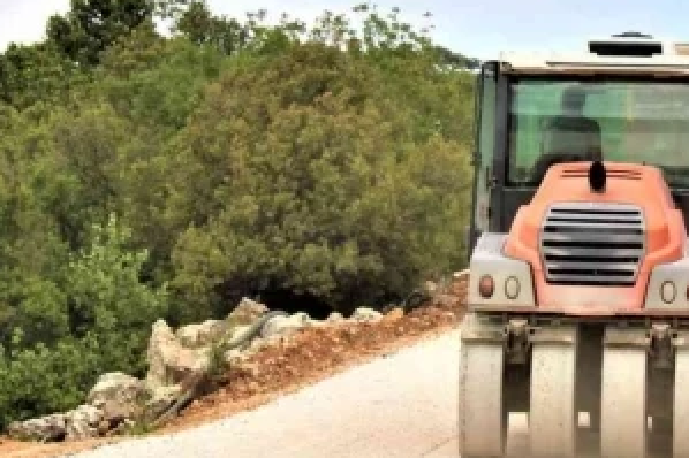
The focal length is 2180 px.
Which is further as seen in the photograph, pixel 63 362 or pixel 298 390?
pixel 63 362

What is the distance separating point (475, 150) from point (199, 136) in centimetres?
3261

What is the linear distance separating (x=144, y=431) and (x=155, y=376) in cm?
868

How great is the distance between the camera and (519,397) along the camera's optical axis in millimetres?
19873

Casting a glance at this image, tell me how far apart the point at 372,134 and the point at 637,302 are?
33063 mm

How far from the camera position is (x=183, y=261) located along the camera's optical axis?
50.6 meters

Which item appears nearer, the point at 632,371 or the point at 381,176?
the point at 632,371

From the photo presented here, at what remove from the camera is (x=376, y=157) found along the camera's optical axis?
5153 centimetres

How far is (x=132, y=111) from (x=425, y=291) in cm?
3304

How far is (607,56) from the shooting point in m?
20.2

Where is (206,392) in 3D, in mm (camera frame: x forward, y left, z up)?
(27066, 1699, -2013)

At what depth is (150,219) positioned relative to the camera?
185 feet

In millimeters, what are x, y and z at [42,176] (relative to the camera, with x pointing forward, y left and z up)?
(62918, 8646, 1529)

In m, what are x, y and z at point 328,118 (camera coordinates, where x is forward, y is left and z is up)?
(51.39, 0.38, 2.61)

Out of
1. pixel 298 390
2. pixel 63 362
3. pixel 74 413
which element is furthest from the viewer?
pixel 63 362

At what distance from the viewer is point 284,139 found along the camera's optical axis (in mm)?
51240

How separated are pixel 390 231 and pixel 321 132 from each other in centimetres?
297

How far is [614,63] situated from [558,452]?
3610 millimetres

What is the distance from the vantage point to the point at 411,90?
6898 centimetres

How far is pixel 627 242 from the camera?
19096 millimetres

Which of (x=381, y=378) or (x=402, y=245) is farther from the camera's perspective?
(x=402, y=245)

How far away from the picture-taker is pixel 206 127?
5273cm

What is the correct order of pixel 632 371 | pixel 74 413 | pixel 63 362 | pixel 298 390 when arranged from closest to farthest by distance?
pixel 632 371
pixel 298 390
pixel 74 413
pixel 63 362
